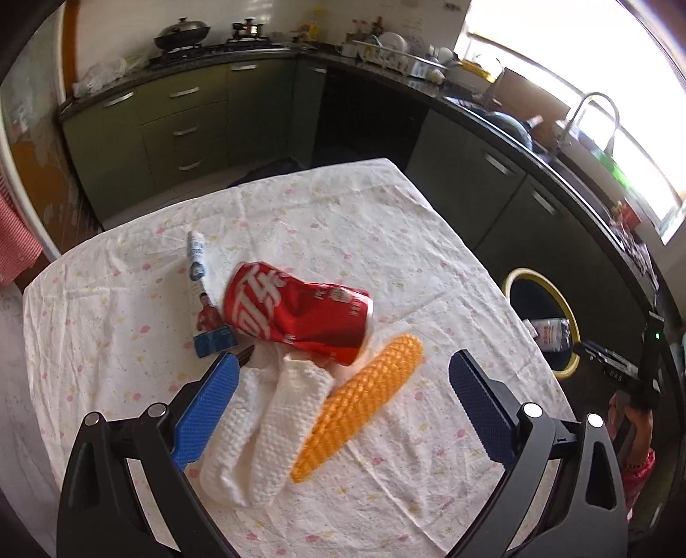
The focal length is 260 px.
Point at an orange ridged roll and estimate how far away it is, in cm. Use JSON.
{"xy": [346, 411], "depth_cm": 15.0}
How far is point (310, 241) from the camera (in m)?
0.305
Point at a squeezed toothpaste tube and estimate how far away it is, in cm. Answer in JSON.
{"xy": [213, 336], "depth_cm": 20.6}
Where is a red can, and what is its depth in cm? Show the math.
Position in the image: (322, 318)
Edge pixels: (226, 291), (369, 332)
Size in pixels = √((369 − 226)² + (332 − 291)²) = 149 px
Real size ≈ 10.7 cm
Distance from the camera = focal length × real size ÷ size in pixels = 260 × 10.7 ÷ 149 = 18.7 cm
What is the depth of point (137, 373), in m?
0.179
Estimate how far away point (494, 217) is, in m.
0.742
